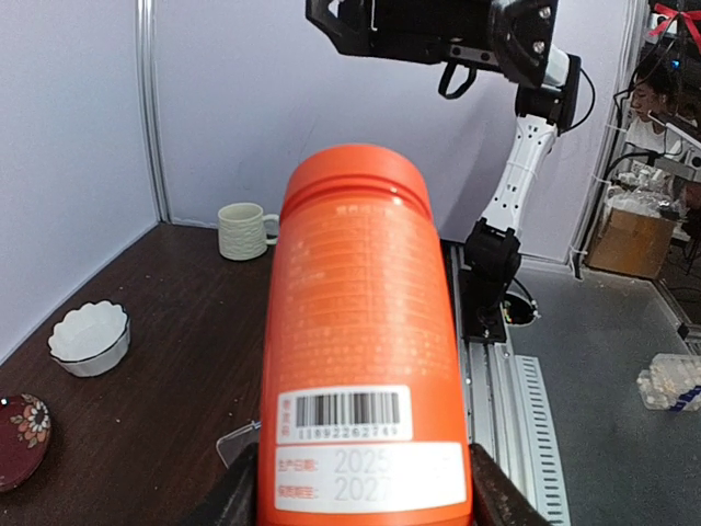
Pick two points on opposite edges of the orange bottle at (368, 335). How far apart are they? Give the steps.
Physical size ≈ 4.6 cm
Endpoints: (266, 335), (454, 335)
Size in pixels = 454 - 266 = 188 px
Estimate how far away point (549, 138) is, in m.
0.48
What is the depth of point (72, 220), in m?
0.57
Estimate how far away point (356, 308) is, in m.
0.08
